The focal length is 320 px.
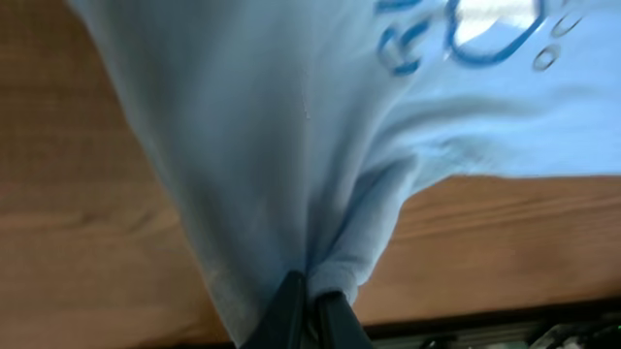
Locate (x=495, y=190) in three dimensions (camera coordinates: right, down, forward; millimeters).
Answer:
(151, 12, 257)

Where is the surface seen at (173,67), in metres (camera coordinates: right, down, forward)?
(-0.067, -0.053, 0.153)

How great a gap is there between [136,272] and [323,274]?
22.3cm

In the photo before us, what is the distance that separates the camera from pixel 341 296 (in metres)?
0.076

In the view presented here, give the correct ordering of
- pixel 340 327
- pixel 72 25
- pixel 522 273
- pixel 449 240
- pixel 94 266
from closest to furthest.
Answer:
pixel 340 327, pixel 72 25, pixel 94 266, pixel 449 240, pixel 522 273

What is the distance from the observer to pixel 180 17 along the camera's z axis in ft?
0.467

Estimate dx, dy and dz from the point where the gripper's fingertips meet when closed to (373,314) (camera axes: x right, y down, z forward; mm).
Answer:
(71, 126, 265)

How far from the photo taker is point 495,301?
15.35 inches

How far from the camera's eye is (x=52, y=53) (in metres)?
0.146

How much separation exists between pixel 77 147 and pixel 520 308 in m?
0.512

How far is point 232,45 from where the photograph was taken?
14.9 cm

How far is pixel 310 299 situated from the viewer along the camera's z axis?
80 mm

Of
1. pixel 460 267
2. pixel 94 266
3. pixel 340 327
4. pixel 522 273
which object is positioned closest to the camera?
pixel 340 327

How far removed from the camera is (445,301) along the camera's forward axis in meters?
0.369

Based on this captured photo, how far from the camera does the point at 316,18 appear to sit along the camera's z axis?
5.87 inches

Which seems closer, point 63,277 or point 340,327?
point 340,327

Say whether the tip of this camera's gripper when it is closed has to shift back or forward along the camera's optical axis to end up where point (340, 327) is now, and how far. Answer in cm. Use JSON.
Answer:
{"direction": "back", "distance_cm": 3.4}

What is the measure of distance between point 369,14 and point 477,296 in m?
0.356

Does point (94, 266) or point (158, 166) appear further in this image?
point (94, 266)

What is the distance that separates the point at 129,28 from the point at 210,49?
3.7 centimetres

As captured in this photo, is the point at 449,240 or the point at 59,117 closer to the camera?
the point at 59,117

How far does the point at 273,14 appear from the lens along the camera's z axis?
0.473 ft

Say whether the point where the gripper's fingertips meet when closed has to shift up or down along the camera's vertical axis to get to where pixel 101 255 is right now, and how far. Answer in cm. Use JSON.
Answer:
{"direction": "down", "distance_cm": 2.6}

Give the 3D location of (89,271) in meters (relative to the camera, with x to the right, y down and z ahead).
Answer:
(-0.173, 0.075, 0.243)

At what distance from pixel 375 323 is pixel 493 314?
16.8 centimetres

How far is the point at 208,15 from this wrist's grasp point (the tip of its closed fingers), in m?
0.124

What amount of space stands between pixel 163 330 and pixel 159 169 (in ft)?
0.681
